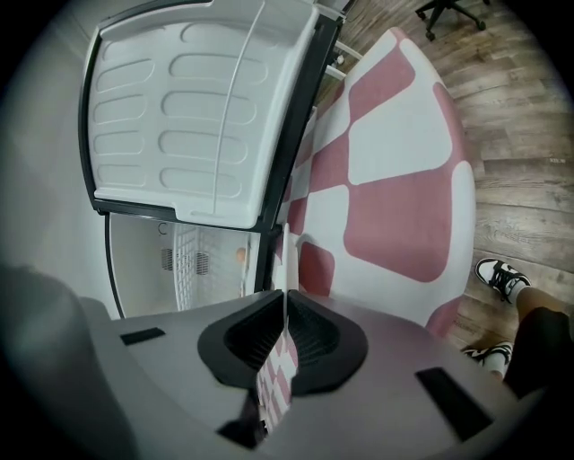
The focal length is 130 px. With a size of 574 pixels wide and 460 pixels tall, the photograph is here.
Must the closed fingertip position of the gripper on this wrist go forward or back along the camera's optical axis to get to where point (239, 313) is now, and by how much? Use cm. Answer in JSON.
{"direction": "back", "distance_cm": 3.8}

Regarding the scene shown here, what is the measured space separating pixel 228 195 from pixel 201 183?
0.165ft

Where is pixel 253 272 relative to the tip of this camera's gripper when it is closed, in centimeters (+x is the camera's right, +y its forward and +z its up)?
(-8.4, 24.6, -6.5)

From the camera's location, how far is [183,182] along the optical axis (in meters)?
0.192

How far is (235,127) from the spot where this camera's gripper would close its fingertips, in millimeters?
215

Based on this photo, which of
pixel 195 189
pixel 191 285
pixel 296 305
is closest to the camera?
pixel 296 305

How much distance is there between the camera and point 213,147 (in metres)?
0.175

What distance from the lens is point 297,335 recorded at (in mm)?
88

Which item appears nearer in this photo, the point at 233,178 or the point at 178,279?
the point at 233,178

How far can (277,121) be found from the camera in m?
0.147

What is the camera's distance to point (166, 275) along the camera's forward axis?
435 millimetres

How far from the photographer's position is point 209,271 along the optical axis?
497 mm

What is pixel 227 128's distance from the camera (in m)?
0.157

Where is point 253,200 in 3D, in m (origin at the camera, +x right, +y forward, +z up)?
(-0.056, 0.220, 0.047)

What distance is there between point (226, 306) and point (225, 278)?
519 millimetres

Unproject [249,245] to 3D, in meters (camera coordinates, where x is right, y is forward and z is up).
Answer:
(-0.113, 0.404, -0.050)

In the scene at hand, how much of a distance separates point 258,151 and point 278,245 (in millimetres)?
210

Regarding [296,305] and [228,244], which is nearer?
[296,305]

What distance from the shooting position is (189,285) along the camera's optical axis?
1.349 ft

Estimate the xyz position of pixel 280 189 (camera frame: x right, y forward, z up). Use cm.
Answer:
(-1.1, 22.5, 6.8)

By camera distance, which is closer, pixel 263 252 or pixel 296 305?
pixel 296 305

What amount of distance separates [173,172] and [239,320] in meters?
0.247

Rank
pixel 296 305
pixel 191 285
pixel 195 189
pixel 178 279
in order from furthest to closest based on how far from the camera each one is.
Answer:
1. pixel 191 285
2. pixel 178 279
3. pixel 195 189
4. pixel 296 305

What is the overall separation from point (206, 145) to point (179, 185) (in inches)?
3.29

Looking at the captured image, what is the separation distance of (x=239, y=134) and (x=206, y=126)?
5.4 cm

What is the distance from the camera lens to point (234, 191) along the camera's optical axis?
0.726 feet

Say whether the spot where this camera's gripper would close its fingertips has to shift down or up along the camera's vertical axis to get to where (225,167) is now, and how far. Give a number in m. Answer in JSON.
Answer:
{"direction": "up", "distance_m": 0.151}
